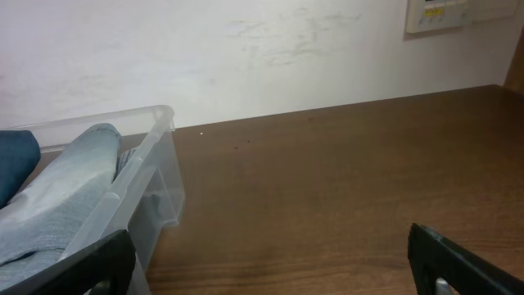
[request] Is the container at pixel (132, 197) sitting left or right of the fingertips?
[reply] left
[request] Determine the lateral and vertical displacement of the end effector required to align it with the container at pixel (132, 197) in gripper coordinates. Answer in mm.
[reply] left: 103, down: 55
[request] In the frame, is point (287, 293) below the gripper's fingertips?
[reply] yes
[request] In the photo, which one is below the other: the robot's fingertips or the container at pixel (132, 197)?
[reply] the robot's fingertips
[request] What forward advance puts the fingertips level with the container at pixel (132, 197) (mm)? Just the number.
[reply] 104
